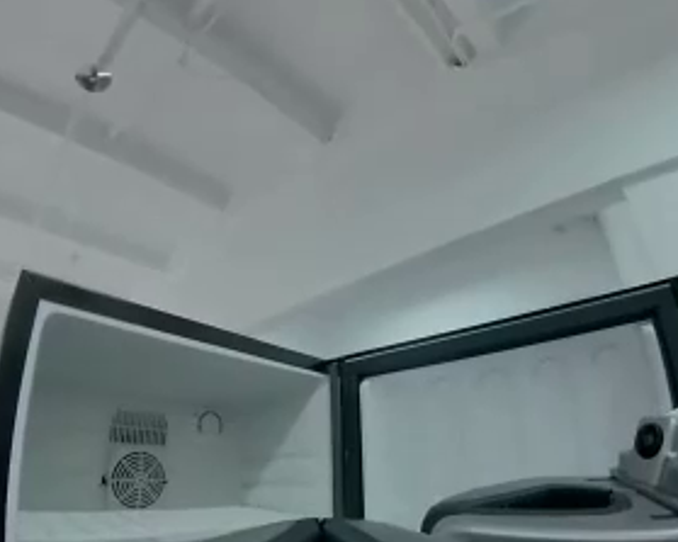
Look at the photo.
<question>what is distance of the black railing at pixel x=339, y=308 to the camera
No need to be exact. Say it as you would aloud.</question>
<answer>Not in this picture.</answer>
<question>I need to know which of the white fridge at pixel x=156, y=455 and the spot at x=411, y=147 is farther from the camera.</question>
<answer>The spot at x=411, y=147.</answer>
